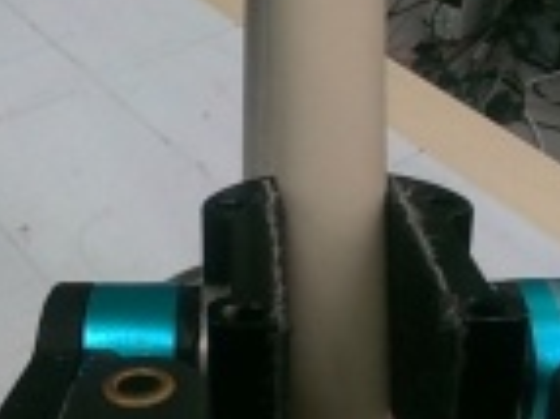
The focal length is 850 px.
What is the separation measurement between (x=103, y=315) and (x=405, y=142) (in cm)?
51.7

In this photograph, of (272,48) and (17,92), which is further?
(17,92)

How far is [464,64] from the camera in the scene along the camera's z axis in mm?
1852

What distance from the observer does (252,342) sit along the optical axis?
77mm

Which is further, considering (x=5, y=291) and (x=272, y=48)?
(x=5, y=291)

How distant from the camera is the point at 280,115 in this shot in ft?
0.328

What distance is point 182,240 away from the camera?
50.2 centimetres

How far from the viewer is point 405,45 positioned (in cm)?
193.0

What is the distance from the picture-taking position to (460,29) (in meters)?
1.874

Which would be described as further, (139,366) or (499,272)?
(499,272)

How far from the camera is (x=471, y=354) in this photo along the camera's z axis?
2.99 inches

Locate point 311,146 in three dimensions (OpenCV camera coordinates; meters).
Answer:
(0.003, -0.007, 0.098)

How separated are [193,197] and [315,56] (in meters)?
0.437

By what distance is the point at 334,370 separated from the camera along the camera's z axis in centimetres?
10.0

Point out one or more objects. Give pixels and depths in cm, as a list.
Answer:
- pale handle [315,45]: 9.7 cm

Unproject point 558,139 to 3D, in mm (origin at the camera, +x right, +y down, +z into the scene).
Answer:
(542, -138, 1695)

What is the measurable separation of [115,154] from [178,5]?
20.0 centimetres

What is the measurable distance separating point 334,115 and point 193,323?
0.099 ft
